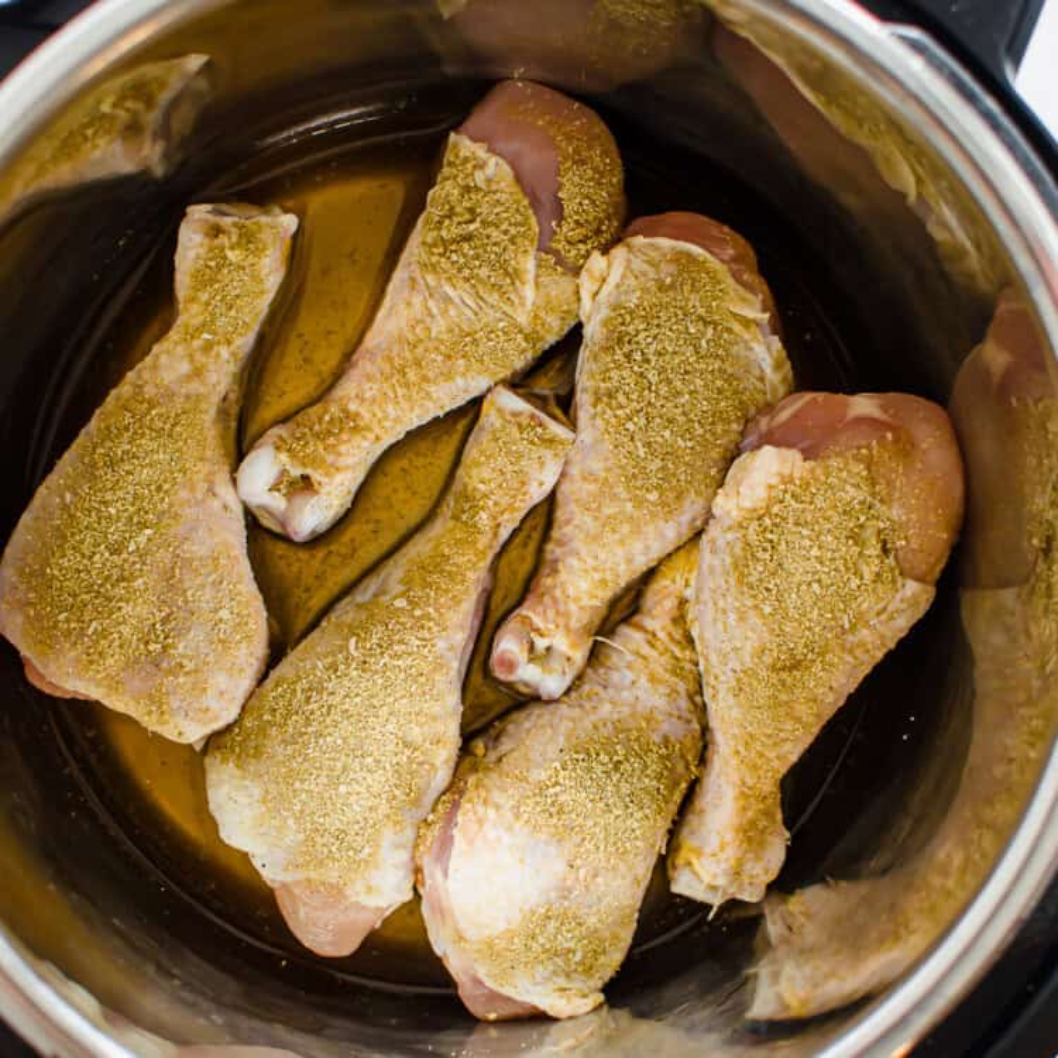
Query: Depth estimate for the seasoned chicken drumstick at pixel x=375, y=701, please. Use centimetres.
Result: 36.7 centimetres
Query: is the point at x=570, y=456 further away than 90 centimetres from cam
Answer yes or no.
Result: no
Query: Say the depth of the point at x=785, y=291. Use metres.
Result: 0.406 metres
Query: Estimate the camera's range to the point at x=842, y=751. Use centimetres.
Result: 40.8 centimetres
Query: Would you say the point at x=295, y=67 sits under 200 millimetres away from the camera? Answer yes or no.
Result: no
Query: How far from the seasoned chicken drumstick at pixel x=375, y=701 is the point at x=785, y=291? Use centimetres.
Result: 14.3 centimetres
